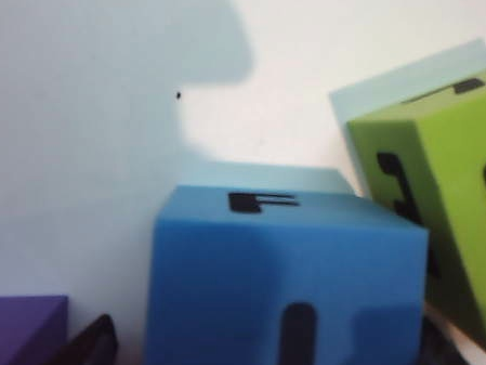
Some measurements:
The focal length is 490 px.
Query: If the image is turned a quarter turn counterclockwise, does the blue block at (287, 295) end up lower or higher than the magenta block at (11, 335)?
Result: higher
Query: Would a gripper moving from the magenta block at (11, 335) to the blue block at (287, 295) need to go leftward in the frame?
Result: no
